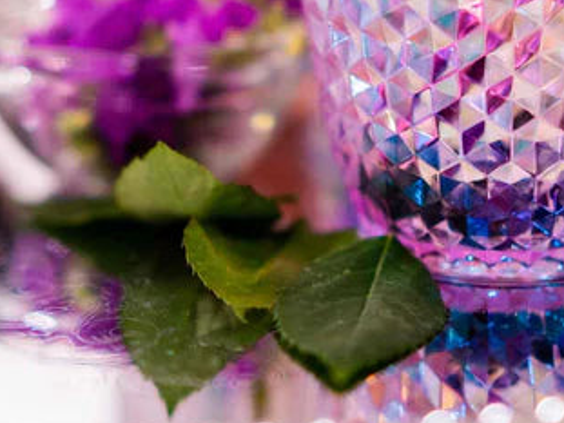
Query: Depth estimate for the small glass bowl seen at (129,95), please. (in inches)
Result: I'd say 19.1 in.
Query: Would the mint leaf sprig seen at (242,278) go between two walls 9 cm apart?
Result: Yes.
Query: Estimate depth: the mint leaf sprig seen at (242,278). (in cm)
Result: I'd say 42.6 cm.
